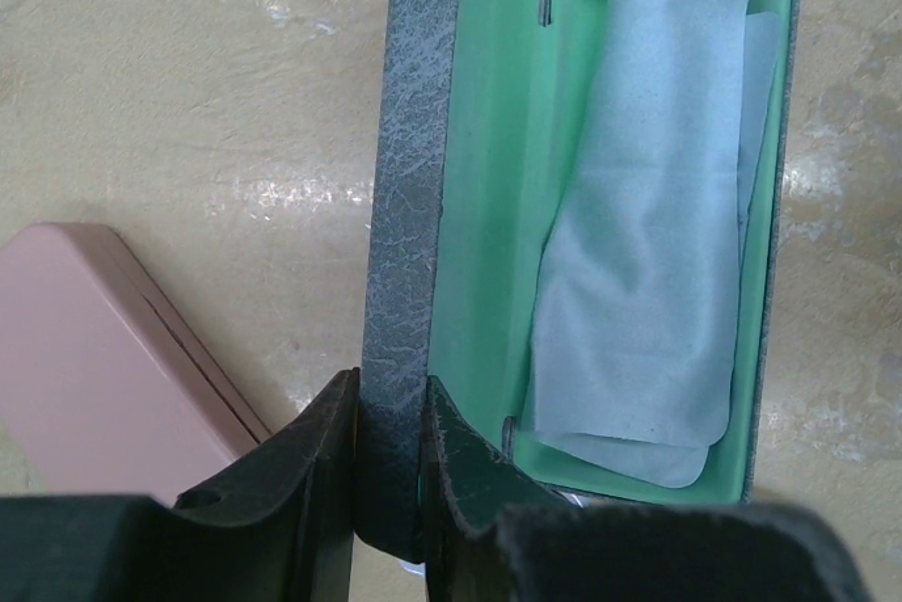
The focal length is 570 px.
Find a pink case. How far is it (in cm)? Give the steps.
Pixel: (84, 360)
Edge pixels: (12, 435), (174, 311)
Span in pixels = sqrt((174 - 12)^2 + (435 - 311)^2) = 204 px
Physical span ≈ 7.2 cm
Distance = focal length * physical span / span in pixels = 570 * 7.2 / 204 = 20.1 cm
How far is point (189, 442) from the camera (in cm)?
19.4
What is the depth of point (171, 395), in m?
0.194
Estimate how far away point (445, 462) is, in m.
0.088
